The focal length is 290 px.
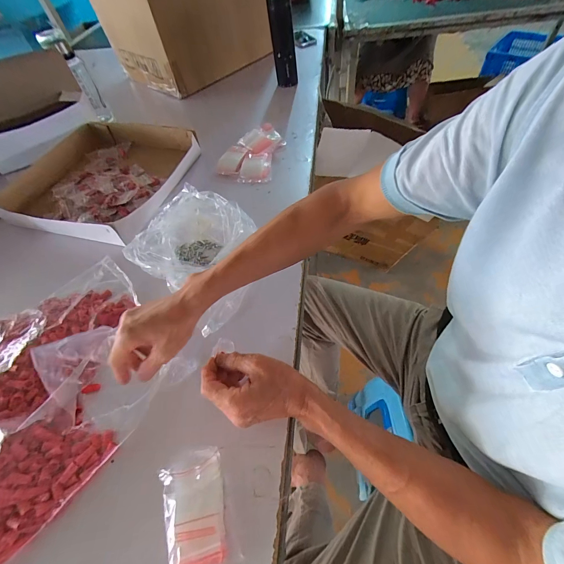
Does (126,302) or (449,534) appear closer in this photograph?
(449,534)

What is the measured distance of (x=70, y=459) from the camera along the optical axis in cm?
35.9

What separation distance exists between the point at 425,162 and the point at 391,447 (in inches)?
11.49

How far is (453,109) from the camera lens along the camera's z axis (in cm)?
203.4

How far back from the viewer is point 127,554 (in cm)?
31.2

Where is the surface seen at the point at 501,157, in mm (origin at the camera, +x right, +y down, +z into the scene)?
(177, -100, 233)

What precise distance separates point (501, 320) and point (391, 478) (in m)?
0.188

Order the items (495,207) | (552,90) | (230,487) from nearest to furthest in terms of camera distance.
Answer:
(552,90)
(495,207)
(230,487)

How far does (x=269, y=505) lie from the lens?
0.318 m

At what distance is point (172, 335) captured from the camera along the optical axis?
340mm

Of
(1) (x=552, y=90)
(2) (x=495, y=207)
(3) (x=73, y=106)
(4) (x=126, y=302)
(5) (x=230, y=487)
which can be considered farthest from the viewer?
(3) (x=73, y=106)

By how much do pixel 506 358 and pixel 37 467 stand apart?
53.7 centimetres

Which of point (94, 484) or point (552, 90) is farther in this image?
point (94, 484)

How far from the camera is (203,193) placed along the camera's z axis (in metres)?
0.544

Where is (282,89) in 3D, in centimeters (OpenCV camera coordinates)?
(0.1, -63.2, 95.4)

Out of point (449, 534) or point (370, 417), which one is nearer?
point (449, 534)

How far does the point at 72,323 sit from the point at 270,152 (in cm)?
54.2

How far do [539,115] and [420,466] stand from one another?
31.5 cm

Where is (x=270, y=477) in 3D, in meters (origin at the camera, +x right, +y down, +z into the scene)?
(-0.013, 0.225, 0.334)

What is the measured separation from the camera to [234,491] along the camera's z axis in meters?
0.328

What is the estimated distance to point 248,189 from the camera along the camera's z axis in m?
0.654

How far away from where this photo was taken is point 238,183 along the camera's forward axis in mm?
668

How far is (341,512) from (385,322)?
0.774 meters
